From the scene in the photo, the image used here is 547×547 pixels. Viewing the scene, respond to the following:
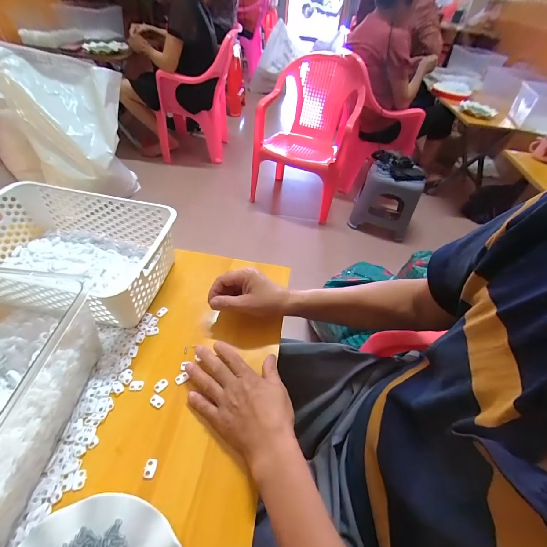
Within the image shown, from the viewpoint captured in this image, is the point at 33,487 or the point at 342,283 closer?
the point at 33,487

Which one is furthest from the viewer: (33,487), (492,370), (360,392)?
(360,392)

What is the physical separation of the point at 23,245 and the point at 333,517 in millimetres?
691

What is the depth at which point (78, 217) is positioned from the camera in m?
0.528

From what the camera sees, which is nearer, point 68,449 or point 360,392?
point 68,449

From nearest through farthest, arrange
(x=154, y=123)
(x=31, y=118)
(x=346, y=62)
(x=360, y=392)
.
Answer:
(x=360, y=392)
(x=31, y=118)
(x=346, y=62)
(x=154, y=123)

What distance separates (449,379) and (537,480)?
0.109 m

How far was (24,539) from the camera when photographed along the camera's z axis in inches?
10.94

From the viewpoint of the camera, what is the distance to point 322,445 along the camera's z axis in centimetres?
47.4

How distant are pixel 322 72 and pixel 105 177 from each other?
1.159 m

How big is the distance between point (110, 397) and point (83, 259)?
0.255 meters

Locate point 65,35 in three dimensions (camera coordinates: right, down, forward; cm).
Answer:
(-111.1, -127.1, 147.5)

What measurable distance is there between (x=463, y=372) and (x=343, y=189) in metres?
1.570

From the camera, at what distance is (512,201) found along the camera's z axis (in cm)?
163.2

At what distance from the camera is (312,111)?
1.462 m

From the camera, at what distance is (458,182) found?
1.732 meters

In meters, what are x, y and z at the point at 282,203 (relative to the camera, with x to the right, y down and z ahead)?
(0.056, -0.459, 1.817)

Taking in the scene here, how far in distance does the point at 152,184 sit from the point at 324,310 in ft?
5.699

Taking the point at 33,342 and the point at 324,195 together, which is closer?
the point at 33,342

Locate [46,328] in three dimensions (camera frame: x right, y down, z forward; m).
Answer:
(-0.313, 0.076, 0.380)

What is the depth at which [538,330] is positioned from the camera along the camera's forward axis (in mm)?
199

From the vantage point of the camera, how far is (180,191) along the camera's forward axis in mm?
1821

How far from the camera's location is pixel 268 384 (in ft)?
1.229
